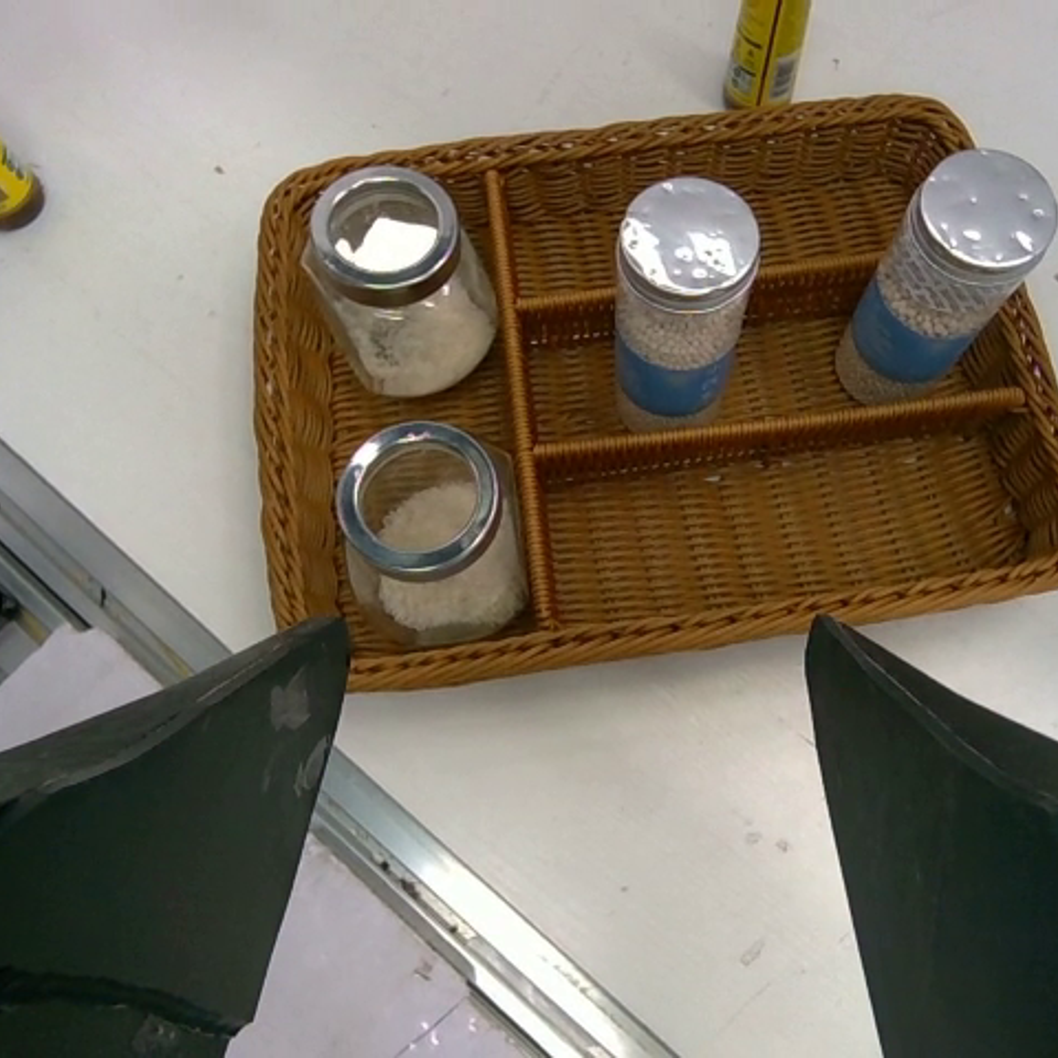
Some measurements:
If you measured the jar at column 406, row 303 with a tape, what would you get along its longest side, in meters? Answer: Roughly 0.110 m at its longest.
